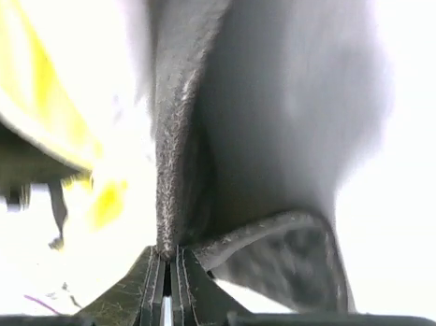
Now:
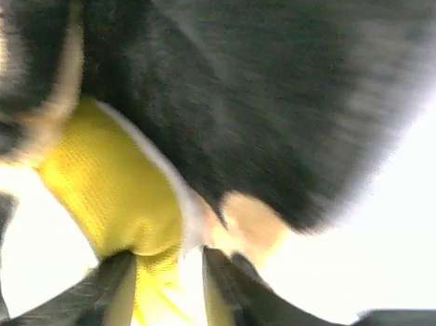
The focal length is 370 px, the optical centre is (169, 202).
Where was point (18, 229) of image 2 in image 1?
out of view
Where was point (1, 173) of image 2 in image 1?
out of view
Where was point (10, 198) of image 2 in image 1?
out of view
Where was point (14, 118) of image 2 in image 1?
out of view
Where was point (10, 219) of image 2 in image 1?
out of view
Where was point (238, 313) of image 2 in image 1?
on the gripper
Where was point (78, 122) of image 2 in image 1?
out of view
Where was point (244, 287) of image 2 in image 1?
on the gripper
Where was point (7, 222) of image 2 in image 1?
out of view
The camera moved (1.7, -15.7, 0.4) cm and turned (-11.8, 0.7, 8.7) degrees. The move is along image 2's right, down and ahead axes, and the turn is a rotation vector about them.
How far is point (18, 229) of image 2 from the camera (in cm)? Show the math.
In image 1: out of view, so can't triangulate
Estimated depth: about 12.9 cm
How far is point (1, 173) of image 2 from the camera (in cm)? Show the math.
In image 1: out of view, so can't triangulate
Estimated depth: about 12.0 cm
